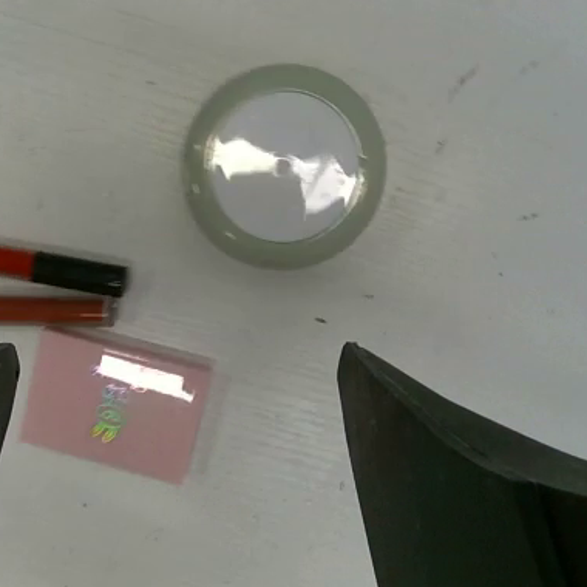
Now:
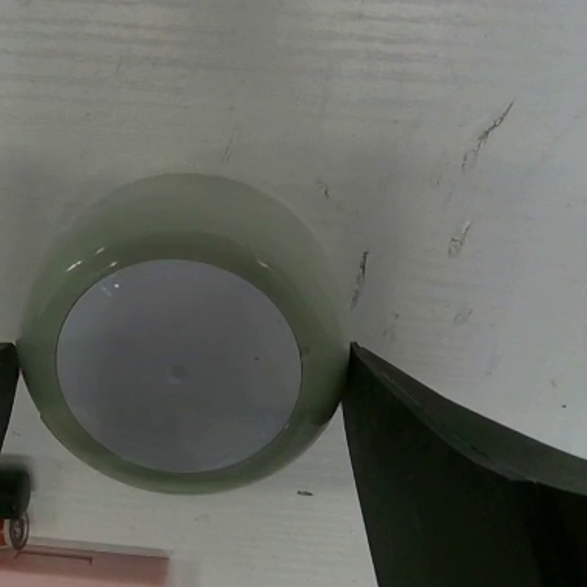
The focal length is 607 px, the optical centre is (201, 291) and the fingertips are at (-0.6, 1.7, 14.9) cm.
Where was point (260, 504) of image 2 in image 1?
[288, 325]
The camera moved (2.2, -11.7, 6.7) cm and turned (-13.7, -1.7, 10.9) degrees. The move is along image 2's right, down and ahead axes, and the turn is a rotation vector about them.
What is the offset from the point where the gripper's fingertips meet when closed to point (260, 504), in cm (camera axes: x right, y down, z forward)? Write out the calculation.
Match in image 1: (288, 325)
Lens distortion: small
With the camera's turn undone = (288, 325) rotated by (13.7, 1.7, -10.9) degrees = (299, 160)
Disparity in y = 160 - 504 = -344 px
Pixels from centre = 160 - 291 = -131 px
Depth = (focal length * move down - pixels from centre * move ahead) / disparity = (607 * (-11.7) - (-131) * 6.7) / (-344) = (-7101.9 - (-877.7)) / (-344) = -6224.2 / (-344) = 18.1 cm
Right of the camera = (x - centre x) * depth / focal length = (260 - 201) * 18.1 / 607 = 1.8 cm
Down from the camera = (y - centre y) * depth / focal length = (504 - 291) * 18.1 / 607 = 6.4 cm
From the fingertips = (right, down, depth) - fingertips = (1.8, 6.4, 18.1) - (-0.6, 1.7, 14.9) = (2.4, 4.7, 3.2) cm
Between the fingers? no
